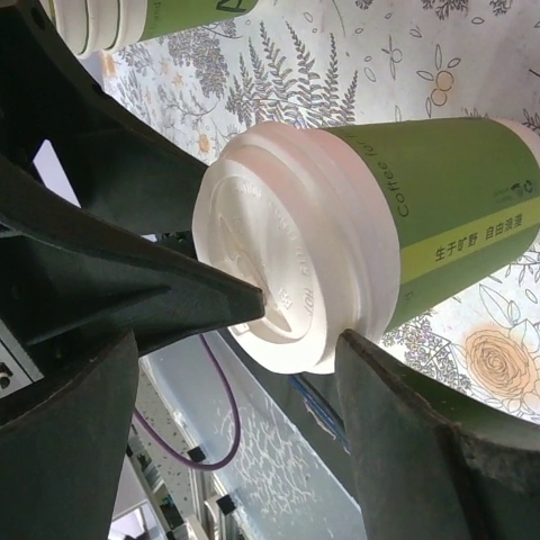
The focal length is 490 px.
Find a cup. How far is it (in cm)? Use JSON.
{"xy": [361, 218], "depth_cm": 13.5}
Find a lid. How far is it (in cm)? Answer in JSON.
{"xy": [264, 231], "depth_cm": 14.8}
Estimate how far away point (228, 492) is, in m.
0.822
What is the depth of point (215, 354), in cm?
63.4
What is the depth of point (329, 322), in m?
0.139
